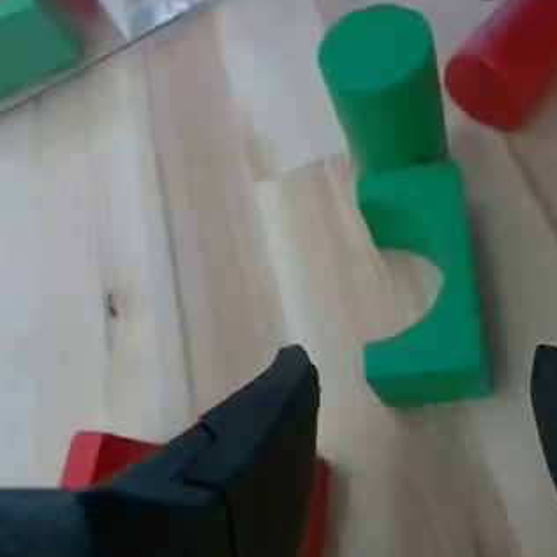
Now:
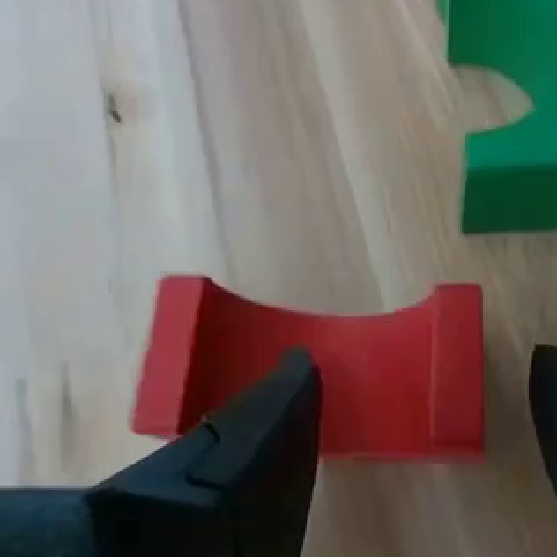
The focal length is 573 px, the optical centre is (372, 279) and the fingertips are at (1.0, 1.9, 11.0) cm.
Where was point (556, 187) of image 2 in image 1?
[444, 379]
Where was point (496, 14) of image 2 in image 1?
[401, 224]
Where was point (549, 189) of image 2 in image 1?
[439, 380]
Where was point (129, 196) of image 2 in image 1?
[121, 382]
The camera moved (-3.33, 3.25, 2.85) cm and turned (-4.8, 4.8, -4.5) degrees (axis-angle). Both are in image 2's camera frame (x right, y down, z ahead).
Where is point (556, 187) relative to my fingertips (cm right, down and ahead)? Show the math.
In image 1: (444, 379)
Lens distortion: small
Without the rotation = (444, 379) rotated by (4.8, -4.8, 4.5) degrees = (389, 333)
Parallax in x = 389 − 556 = -167 px
Pixels from centre = 389 − 372 = 17 px
Depth = (focal length × move right − pixels from centre × move ahead) / parallax = (573 × (-3.33) − 17 × 2.85) / (-167) = (-1908.09 − 48.45) / (-167) = -1956.54 / (-167) = 11.7 cm
Right of the camera = (x − centre x) × depth / focal length = (556 − 372) × 11.7 / 573 = 3.8 cm
Down from the camera = (y − centre y) × depth / focal length = (187 − 279) × 11.7 / 573 = -1.9 cm
From the fingertips = (right, down, depth) − fingertips = (3.8, -1.9, 11.7) − (1.0, 1.9, 11.0) = (2.8, -3.8, 0.7) cm
Between the fingers? no
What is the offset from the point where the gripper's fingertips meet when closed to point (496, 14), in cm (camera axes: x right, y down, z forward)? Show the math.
In image 1: (401, 224)
Lens distortion: small
Without the rotation = (401, 224) rotated by (4.8, -4.8, 4.5) degrees = (359, 176)
Parallax in y = 176 − 14 = 162 px
Pixels from centre = 176 − 279 = -103 px
Depth = (focal length × move down − pixels from centre × move ahead) / parallax = (573 × 3.25 − (-103) × 2.85) / 162 = (1862.25 − (-293.55)) / 162 = 2155.8 / 162 = 13.3 cm
Right of the camera = (x − centre x) × depth / focal length = (496 − 372) × 13.3 / 573 = 2.9 cm
Down from the camera = (y − centre y) × depth / focal length = (14 − 279) × 13.3 / 573 = -6.2 cm
From the fingertips = (right, down, depth) − fingertips = (2.9, -6.2, 13.3) − (1.0, 1.9, 11.0) = (1.9, -8.1, 2.3) cm
Between the fingers? no
